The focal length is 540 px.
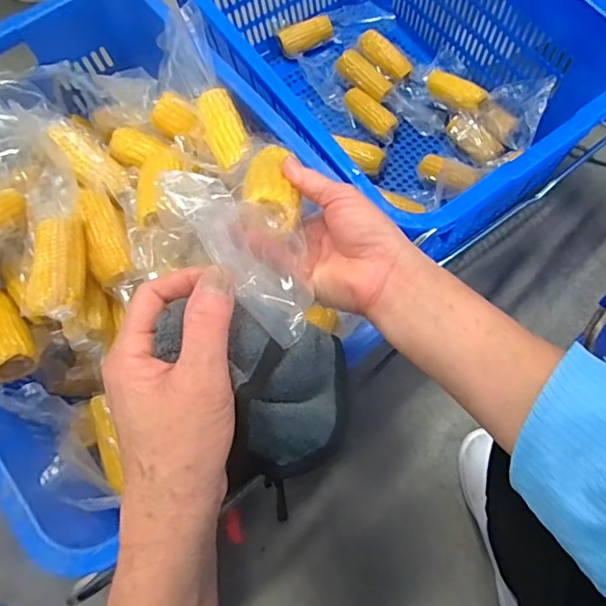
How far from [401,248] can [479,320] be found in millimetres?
67

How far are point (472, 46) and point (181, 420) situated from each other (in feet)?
2.763

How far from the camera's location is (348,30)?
993mm

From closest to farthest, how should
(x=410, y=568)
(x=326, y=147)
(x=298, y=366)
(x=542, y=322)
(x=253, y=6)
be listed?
1. (x=298, y=366)
2. (x=326, y=147)
3. (x=410, y=568)
4. (x=542, y=322)
5. (x=253, y=6)

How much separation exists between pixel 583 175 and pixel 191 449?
0.857 metres

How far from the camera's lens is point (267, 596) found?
0.730 metres

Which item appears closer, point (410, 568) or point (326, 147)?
point (326, 147)

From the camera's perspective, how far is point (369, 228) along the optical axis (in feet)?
1.128

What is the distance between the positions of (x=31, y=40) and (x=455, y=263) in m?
0.667

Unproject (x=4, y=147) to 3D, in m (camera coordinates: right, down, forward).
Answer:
(-0.357, -0.190, 0.680)

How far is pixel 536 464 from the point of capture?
307 mm

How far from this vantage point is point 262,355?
11.60 inches

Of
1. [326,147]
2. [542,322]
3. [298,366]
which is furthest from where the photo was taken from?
[542,322]

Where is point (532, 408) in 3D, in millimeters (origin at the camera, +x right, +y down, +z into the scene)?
(131, 60, 302)

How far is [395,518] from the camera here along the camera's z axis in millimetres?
756

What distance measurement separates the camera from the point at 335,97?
0.936 metres

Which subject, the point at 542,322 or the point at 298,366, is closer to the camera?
the point at 298,366

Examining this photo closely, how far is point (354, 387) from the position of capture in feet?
2.595

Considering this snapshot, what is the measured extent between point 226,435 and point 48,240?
0.384 m

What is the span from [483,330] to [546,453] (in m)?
0.076

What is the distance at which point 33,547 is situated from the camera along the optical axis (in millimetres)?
491

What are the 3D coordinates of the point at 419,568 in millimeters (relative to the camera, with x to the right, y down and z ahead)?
(157, 350, 735)

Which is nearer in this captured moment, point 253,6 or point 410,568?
point 410,568
